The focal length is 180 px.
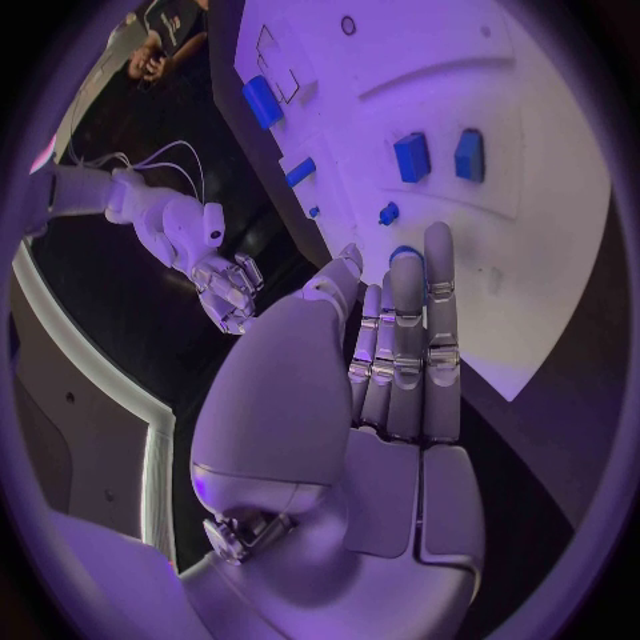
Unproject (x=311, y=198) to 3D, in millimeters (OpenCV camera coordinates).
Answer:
(-17, -156, 260)

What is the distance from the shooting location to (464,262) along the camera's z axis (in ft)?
0.370

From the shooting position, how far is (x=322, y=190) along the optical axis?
8.74 inches

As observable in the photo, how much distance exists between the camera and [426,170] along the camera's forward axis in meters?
0.087

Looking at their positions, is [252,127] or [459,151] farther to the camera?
[252,127]

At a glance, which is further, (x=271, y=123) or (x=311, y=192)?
(x=311, y=192)

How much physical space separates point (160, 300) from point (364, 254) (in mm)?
1190

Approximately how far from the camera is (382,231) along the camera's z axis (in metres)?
0.192

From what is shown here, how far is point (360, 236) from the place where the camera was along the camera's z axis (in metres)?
0.242

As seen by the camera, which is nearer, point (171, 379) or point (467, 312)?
point (467, 312)

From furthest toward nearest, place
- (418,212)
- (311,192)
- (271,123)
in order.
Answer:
1. (311,192)
2. (271,123)
3. (418,212)

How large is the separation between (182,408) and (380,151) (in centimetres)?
211.1

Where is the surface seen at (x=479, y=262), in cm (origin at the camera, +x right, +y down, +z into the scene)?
(11.6, -3.4, 9.9)

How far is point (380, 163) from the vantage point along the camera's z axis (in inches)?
4.81

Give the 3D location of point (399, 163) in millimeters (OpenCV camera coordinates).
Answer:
(47, -76, 87)

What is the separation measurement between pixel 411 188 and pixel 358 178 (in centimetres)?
7.1

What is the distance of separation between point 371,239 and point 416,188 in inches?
4.60

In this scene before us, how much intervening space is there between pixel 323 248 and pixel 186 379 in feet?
5.876

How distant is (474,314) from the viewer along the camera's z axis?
0.132 metres

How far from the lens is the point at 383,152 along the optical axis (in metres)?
0.112

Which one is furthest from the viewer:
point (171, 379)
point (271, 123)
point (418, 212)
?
point (171, 379)

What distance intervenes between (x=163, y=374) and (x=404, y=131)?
2046 mm

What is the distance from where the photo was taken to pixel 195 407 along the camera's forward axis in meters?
1.228
